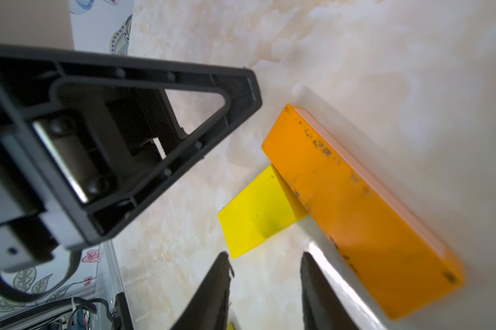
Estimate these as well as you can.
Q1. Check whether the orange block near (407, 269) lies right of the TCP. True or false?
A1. true

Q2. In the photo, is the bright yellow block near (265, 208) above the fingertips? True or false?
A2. True.

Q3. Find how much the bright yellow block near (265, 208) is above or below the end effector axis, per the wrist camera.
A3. The TCP, moving up or down in the tool frame to center on the bright yellow block near (265, 208), needs to go 1.5 cm up.

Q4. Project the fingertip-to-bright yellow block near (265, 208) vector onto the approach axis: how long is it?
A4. The forward distance from the fingertips along the tool axis to the bright yellow block near (265, 208) is 2.2 cm.

